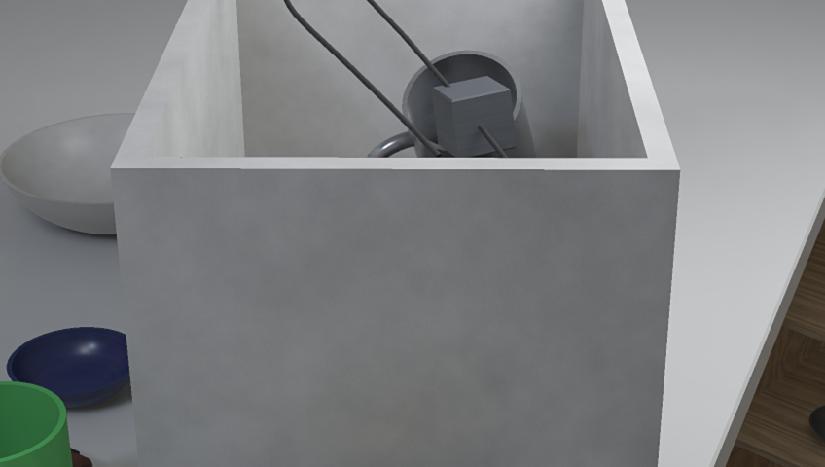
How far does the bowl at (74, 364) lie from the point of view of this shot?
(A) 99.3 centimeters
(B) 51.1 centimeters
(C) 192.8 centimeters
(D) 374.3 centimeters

(A) 99.3 centimeters

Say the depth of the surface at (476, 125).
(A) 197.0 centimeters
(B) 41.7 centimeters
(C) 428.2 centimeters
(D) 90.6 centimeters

(D) 90.6 centimeters

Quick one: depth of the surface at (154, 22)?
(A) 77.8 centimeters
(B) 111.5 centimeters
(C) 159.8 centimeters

(C) 159.8 centimeters

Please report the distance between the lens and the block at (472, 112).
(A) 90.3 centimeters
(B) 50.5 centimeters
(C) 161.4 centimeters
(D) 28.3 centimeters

(A) 90.3 centimeters

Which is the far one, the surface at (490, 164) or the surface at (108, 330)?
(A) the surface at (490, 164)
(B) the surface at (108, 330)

(B) the surface at (108, 330)

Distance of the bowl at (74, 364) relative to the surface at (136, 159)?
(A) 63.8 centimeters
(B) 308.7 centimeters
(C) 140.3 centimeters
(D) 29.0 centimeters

(D) 29.0 centimeters

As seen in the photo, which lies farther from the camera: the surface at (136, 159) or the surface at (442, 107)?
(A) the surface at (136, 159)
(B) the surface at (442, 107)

(B) the surface at (442, 107)

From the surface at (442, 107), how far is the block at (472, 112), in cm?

2.2 centimeters.

